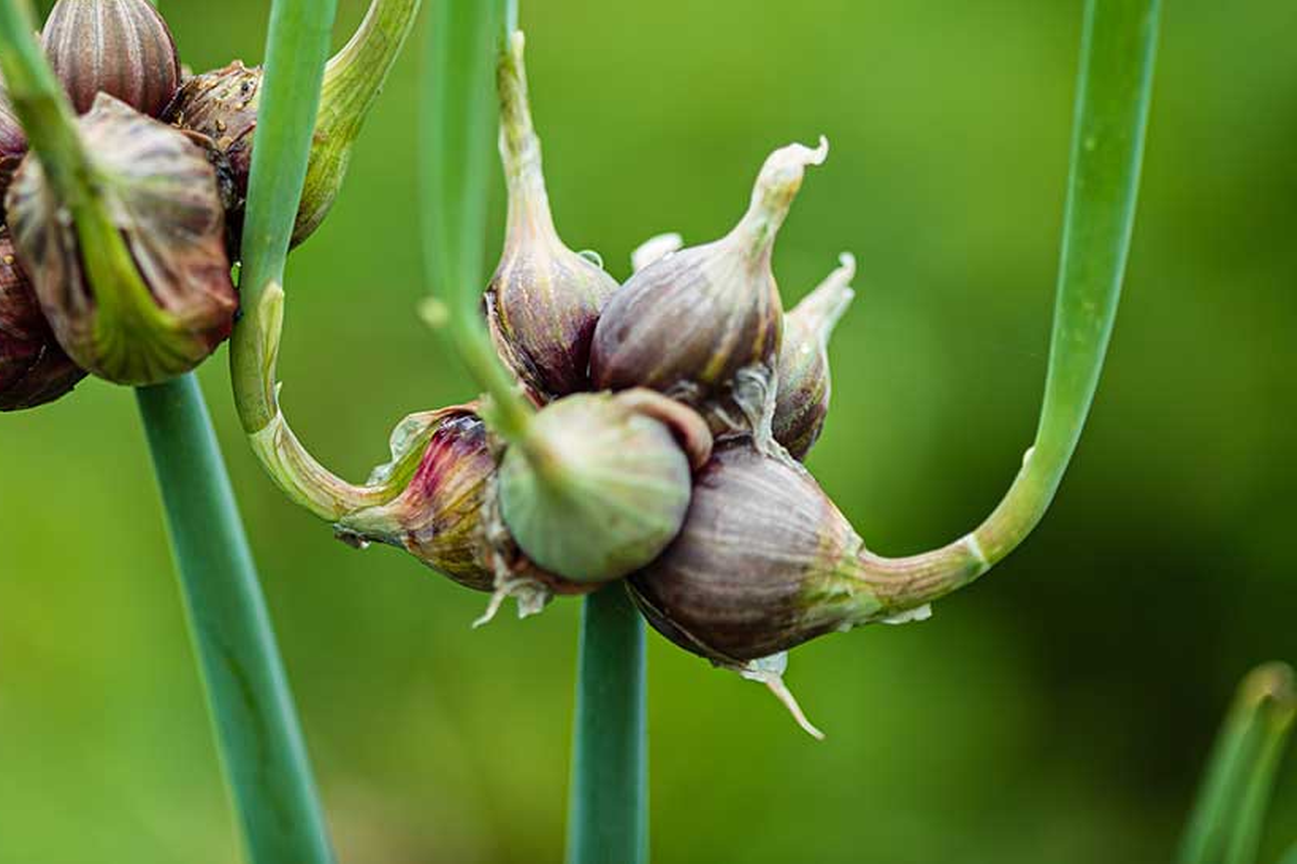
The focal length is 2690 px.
What's the camera depth reading for the bulbil cluster seen at column 642, row 428?
Answer: It's 26.0cm away.
What's the camera depth reading for the spot at column 809, row 539?
Answer: It's 26.2cm away.
What's the camera depth reading for the spot at column 414, row 479?
Answer: It's 26.9cm away.
What's the camera depth reading for the spot at column 552, row 368?
Answer: It's 27.9cm away.
What's the camera depth reading for the spot at column 685, row 558?
Answer: It's 26.2cm away.
